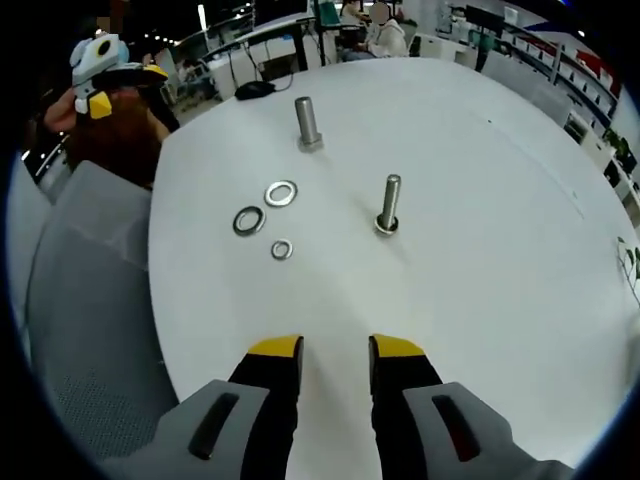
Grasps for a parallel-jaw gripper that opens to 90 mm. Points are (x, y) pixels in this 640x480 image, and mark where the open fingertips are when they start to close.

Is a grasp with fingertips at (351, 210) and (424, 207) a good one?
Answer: Yes

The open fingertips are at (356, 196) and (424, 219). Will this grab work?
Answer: Yes

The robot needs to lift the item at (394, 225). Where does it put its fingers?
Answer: [[368, 204], [409, 213]]

